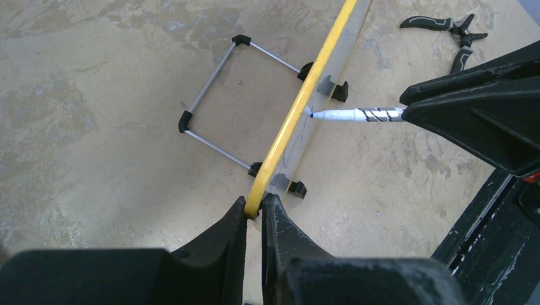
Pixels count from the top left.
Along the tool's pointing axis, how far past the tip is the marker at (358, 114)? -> approximately 63 millimetres
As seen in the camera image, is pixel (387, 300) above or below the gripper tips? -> below
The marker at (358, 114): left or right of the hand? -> right
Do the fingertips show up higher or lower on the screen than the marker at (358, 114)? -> lower
